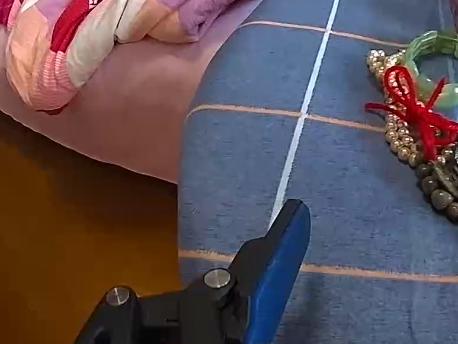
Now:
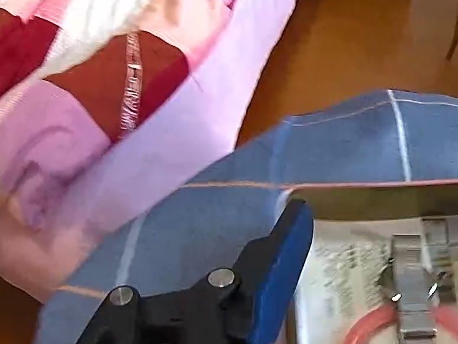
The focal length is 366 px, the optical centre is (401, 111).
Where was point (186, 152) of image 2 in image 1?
hidden
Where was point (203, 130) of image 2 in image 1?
hidden
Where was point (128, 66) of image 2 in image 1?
out of view
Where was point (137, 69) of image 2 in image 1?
out of view
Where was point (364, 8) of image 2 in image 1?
out of view
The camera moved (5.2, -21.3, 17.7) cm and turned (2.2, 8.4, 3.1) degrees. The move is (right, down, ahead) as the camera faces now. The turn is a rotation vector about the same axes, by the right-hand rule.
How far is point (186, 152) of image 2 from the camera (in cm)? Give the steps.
In image 1: hidden, so can't triangulate
Estimated depth ≈ 55.8 cm
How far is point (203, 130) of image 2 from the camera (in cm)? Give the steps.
In image 1: hidden, so can't triangulate
Estimated depth ≈ 62.7 cm
